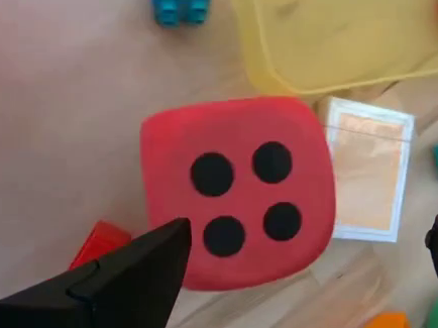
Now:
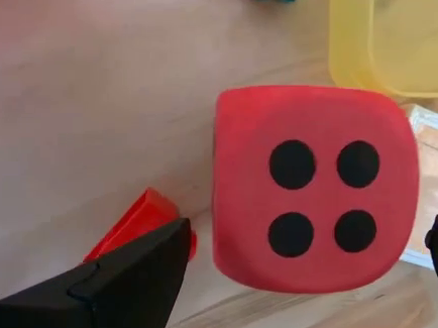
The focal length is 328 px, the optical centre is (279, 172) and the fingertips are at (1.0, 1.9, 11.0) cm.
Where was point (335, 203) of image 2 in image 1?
[258, 200]
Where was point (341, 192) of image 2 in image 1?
[262, 189]
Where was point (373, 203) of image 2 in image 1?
[294, 193]
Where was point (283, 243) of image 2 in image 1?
[219, 245]
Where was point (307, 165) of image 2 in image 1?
[226, 172]
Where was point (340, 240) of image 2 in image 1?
[271, 232]
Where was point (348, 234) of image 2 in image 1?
[277, 225]
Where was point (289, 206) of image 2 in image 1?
[217, 211]
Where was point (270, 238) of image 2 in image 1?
[206, 243]
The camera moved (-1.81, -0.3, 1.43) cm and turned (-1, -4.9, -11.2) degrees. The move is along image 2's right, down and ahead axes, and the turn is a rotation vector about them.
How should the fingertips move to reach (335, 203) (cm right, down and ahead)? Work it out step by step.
In image 1: (258, 200)
Lens distortion: small
With the camera's turn undone = (258, 200) rotated by (1, 4.9, 11.2) degrees = (281, 192)
Shift in x = 281 - 335 = -54 px
Pixels from centre = 281 - 279 = 2 px
Depth = (focal length × move right - pixels from centre × move ahead) / shift = (328 × (-1.81) - 2 × 1.43) / (-54) = (-593.68 - 2.86) / (-54) = -596.54 / (-54) = 11.0 cm
Right of the camera = (x - centre x) × depth / focal length = (335 - 279) × 11.0 / 328 = 1.9 cm
Down from the camera = (y - centre y) × depth / focal length = (203 - 172) × 11.0 / 328 = 1.0 cm
From the fingertips = (right, down, depth) - fingertips = (1.9, 1.0, 11.0) - (1.0, 1.9, 11.0) = (0.9, -0.9, 0.0) cm
Between the fingers? yes
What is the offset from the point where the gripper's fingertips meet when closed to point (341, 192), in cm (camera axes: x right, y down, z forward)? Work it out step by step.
In image 1: (262, 189)
Lens distortion: small
With the camera's turn undone = (262, 189) rotated by (1, 4.9, 11.2) degrees = (287, 182)
Shift in x = 287 - 341 = -54 px
Pixels from centre = 287 - 279 = 8 px
Depth = (focal length × move right - pixels from centre × move ahead) / shift = (328 × (-1.81) - 8 × 1.43) / (-54) = (-593.68 - 11.44) / (-54) = -605.12 / (-54) = 11.2 cm
Right of the camera = (x - centre x) × depth / focal length = (341 - 279) × 11.2 / 328 = 2.1 cm
Down from the camera = (y - centre y) × depth / focal length = (192 - 172) × 11.2 / 328 = 0.7 cm
From the fingertips = (right, down, depth) - fingertips = (2.1, 0.7, 11.2) - (1.0, 1.9, 11.0) = (1.1, -1.2, 0.2) cm
Between the fingers? maybe
